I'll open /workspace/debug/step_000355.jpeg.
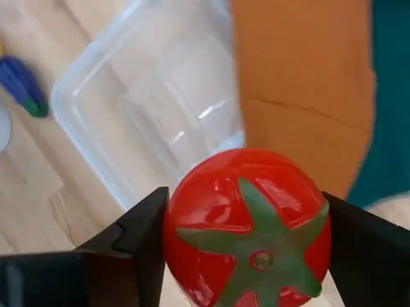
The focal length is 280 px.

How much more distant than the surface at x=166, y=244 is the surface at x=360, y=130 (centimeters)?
About 9.6 centimetres
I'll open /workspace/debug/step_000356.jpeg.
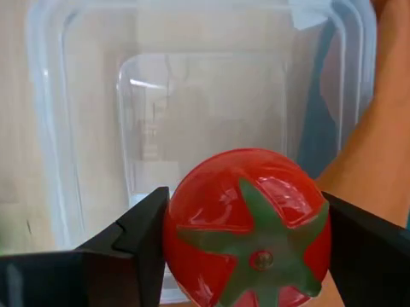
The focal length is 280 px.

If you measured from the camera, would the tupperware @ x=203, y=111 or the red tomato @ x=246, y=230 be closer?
The red tomato
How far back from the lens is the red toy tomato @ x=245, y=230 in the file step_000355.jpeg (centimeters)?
About 7.4 centimetres
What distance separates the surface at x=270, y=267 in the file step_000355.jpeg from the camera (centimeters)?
About 7.4 centimetres
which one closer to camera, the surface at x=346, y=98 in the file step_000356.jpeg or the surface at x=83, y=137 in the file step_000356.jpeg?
The surface at x=346, y=98 in the file step_000356.jpeg
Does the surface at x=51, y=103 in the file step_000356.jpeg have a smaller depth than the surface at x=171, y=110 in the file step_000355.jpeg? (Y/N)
Y
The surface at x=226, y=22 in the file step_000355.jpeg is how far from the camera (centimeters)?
About 25.7 centimetres
